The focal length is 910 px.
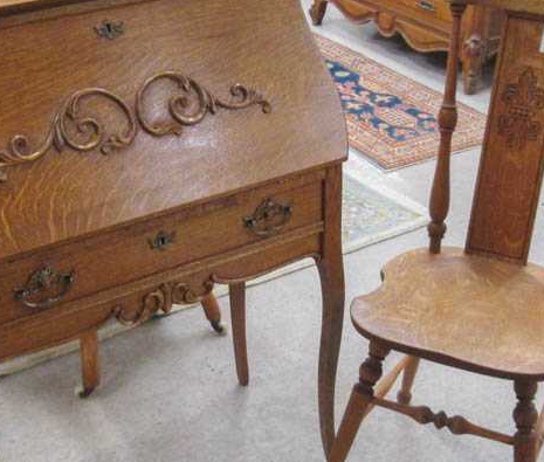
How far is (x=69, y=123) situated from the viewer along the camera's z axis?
1.38 meters

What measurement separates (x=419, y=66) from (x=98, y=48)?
2925 mm

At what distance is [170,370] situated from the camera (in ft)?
7.51

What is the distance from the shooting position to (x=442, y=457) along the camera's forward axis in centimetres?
202

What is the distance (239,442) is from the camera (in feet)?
6.74

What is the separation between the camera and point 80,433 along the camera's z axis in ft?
6.82

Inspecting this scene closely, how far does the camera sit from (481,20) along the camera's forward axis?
367 centimetres

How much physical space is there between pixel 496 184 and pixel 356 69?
2323 mm

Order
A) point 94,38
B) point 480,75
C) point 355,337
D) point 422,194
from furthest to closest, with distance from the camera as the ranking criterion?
point 480,75
point 422,194
point 355,337
point 94,38

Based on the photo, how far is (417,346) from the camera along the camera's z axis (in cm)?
160

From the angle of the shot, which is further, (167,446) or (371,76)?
(371,76)

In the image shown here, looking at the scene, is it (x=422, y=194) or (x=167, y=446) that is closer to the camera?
(x=167, y=446)

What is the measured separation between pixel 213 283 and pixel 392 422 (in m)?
0.76

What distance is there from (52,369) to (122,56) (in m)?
1.10

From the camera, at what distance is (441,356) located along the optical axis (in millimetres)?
1587

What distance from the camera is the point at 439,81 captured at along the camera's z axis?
4006mm

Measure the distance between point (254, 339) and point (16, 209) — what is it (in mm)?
1170

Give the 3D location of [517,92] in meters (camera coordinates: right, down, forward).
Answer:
(0.48, -0.27, 1.79)

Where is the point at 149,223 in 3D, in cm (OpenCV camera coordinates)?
(-20, -1, 145)

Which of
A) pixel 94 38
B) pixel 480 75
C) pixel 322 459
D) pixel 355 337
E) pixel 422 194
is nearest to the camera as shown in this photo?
pixel 94 38

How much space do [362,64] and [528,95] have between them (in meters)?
2.42

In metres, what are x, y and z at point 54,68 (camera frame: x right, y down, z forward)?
(-0.33, -0.25, 1.38)
